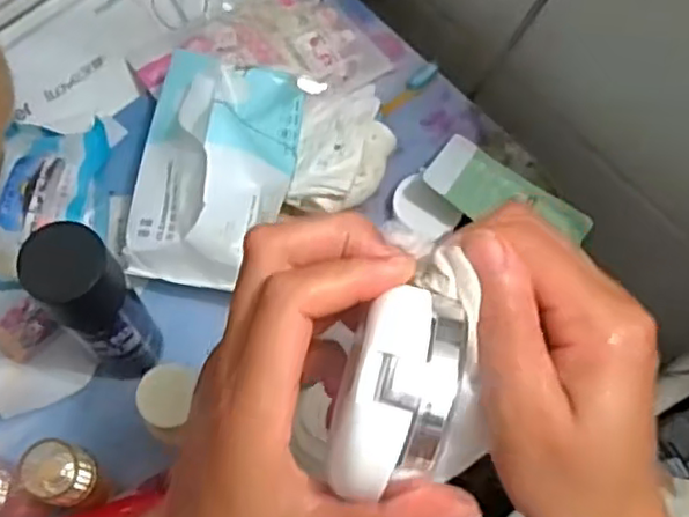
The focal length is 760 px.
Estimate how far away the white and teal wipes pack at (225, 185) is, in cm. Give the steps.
Edge pixels: (242, 69), (191, 286)
Real span ~ 17.1 cm
Apparent span = sqrt((242 - 191)**2 + (286 - 69)**2) = 223 px
Distance from the camera = focal length * real span / apparent span = 760 * 17.1 / 223 = 58.3 cm
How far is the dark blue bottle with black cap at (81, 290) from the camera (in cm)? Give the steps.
Edge pixels: (33, 231), (156, 364)
Real span ~ 12.1 cm
Apparent span = sqrt((156 - 33)**2 + (364 - 231)**2) = 181 px
Distance from the camera = focal length * real span / apparent span = 760 * 12.1 / 181 = 50.8 cm
